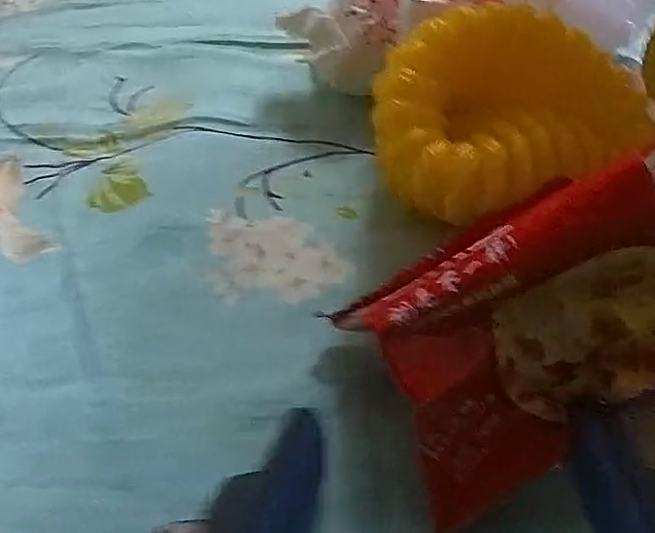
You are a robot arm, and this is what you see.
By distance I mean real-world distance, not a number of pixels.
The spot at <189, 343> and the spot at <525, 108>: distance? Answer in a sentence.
The distance is about 10.1cm.
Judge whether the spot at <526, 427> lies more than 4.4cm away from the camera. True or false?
true
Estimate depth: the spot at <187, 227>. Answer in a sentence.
It's about 18.1cm away.
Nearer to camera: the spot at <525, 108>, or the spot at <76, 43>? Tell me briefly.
The spot at <525, 108>, by the look of it.
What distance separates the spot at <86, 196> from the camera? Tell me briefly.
Close to 19.1cm.
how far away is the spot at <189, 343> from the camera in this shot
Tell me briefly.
Maybe 15.3cm.
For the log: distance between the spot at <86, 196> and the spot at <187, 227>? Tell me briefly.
approx 4.2cm
